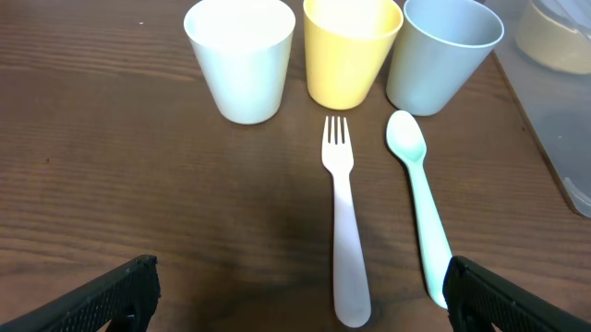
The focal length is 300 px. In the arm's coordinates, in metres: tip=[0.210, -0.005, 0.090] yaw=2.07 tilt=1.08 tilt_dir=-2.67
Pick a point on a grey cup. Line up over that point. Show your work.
Grey cup: pixel (452, 31)
Going straight down, the gripper lands at: (284, 323)
Error right in the image ≈ 0.139 m
Error up in the image ≈ 0.224 m
Image right, in the arm's axes = (cos(yaw), sin(yaw)) = (cos(2.07), sin(2.07)) = (-0.479, 0.878)
Image up, in the arm's axes = (-sin(yaw), cos(yaw)) = (-0.878, -0.479)
Move = error right × image right + error up × image up = 0.139 × (-0.479, 0.878) + 0.224 × (-0.878, -0.479) = (-0.263, 0.015) m
New position = tip + move = (0.210, -0.005) + (-0.263, 0.015) = (-0.053, 0.010) m
Distance to move = √((-0.263)² + 0.015²) = 0.263 m
Lined up already (within 0.02 m)? 0.263 ≥ 0.02, so no
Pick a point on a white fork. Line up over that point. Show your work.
White fork: pixel (349, 277)
Going straight down, the gripper lands at: (284, 323)
Error right in the image ≈ 0.040 m
Error up in the image ≈ 0.026 m
Image right, in the arm's axes = (cos(yaw), sin(yaw)) = (cos(2.07), sin(2.07)) = (-0.479, 0.878)
Image up, in the arm's axes = (-sin(yaw), cos(yaw)) = (-0.878, -0.479)
Move = error right × image right + error up × image up = 0.040 × (-0.479, 0.878) + 0.026 × (-0.878, -0.479) = (-0.042, 0.023) m
New position = tip + move = (0.210, -0.005) + (-0.042, 0.023) = (0.168, 0.018) m
Distance to move = √((-0.042)² + 0.023²) = 0.048 m
Lined up already (within 0.02 m)? 0.048 ≥ 0.02, so no
